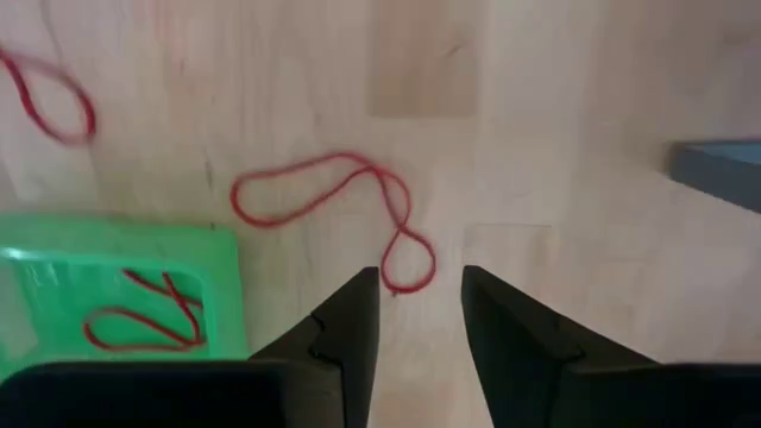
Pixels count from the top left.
Find the green basket. Give the pixel, then the depth in cm. If something is missing from the image, reply "null". -> (x=119, y=296), 21.8 centimeters
